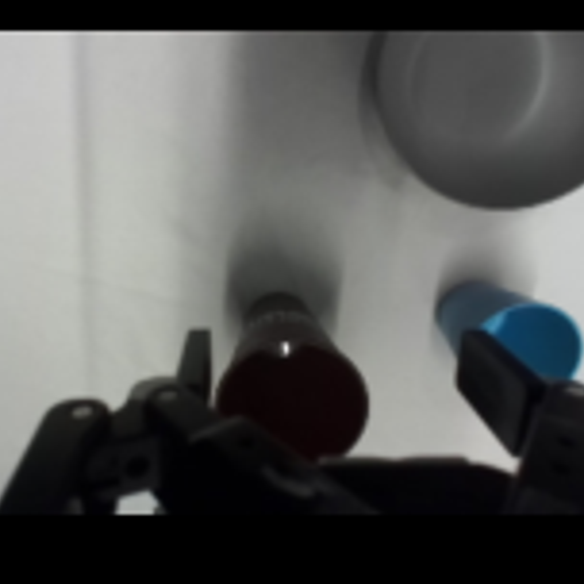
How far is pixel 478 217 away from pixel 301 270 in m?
0.15

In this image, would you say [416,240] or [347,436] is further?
[416,240]

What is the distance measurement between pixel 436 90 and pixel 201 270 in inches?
8.89

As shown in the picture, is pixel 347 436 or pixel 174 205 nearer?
pixel 347 436

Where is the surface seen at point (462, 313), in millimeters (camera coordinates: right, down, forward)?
(127, 16, 360)

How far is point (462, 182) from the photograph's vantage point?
335mm

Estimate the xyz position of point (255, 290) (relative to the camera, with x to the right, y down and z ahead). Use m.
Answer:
(-0.032, -0.002, 0.392)

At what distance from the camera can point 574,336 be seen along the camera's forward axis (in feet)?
1.10

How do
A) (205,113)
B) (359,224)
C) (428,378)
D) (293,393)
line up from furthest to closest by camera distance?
(428,378), (359,224), (205,113), (293,393)

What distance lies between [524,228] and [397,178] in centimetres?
11.2

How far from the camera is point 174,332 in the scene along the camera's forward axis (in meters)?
0.40

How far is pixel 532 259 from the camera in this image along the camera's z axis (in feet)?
1.31

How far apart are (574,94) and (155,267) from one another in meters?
0.33

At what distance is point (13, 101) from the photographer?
0.33 metres

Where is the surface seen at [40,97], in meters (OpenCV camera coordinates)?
(-0.191, -0.148, 0.334)

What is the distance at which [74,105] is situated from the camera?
337 mm

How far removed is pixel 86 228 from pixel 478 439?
39.9 centimetres

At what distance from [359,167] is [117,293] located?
0.739 ft

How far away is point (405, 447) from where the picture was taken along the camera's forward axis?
0.45m

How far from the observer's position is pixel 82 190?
1.172 ft

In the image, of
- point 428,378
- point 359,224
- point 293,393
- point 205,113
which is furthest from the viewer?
point 428,378

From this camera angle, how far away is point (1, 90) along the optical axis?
0.33m

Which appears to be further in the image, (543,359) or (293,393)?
(543,359)
